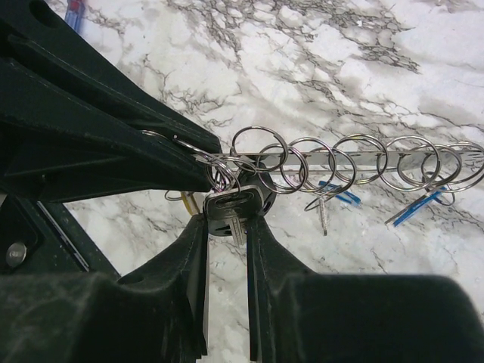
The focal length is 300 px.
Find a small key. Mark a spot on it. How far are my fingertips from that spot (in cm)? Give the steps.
Where the fingertips would meet: at (232, 222), depth: about 14.9 cm
Small key: at (231, 206), depth: about 12.5 cm
Ahead = object depth - fingertip depth = 12.5 - 14.9 = -2.4 cm
Right of the fingertips: about 0.0 cm
Down from the fingertips: about -1.0 cm
Total distance = sqrt(ahead^2 + right^2 + down^2) = sqrt((-2.4)^2 + 0.0^2 + (-1.0)^2) = 2.6 cm
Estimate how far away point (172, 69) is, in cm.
39.0
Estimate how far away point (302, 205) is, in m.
0.30
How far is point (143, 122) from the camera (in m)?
0.11
